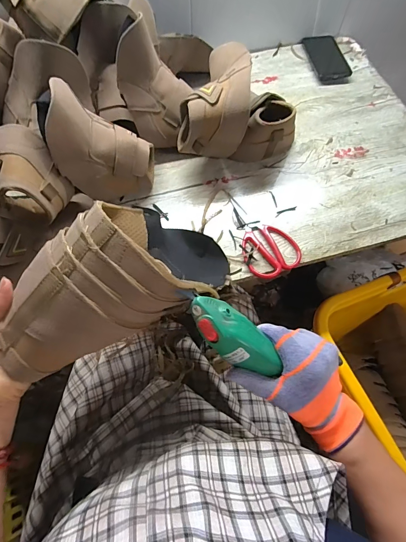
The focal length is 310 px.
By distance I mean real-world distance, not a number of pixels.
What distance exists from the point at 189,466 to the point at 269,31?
0.986m

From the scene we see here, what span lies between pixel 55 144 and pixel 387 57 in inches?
46.02

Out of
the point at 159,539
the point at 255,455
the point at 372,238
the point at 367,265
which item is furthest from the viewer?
the point at 367,265

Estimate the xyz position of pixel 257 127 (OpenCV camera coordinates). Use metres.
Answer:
(0.101, -0.266, 0.581)

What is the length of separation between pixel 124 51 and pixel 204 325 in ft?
1.631

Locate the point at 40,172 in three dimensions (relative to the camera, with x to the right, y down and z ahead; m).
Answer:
(-0.234, -0.142, 0.453)

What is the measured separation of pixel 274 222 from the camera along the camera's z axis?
598 mm

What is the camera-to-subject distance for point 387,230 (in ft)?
1.932

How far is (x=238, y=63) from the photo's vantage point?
572 mm

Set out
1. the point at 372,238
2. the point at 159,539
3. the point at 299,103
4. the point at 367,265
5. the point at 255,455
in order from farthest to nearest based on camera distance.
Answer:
the point at 367,265, the point at 299,103, the point at 372,238, the point at 255,455, the point at 159,539

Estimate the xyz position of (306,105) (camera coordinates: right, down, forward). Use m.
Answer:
(0.246, -0.395, 0.749)

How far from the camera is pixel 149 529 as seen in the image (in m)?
0.222

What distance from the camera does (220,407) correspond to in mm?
500

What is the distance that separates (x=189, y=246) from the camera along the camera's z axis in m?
0.468

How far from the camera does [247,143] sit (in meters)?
0.605

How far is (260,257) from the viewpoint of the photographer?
21.93 inches

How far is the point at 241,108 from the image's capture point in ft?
1.764

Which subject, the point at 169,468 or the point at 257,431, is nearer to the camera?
the point at 169,468

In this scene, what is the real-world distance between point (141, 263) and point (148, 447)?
0.845 ft

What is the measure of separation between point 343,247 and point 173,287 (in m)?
0.397

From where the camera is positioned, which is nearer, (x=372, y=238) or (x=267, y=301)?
(x=372, y=238)

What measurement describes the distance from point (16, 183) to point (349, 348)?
2.926 feet
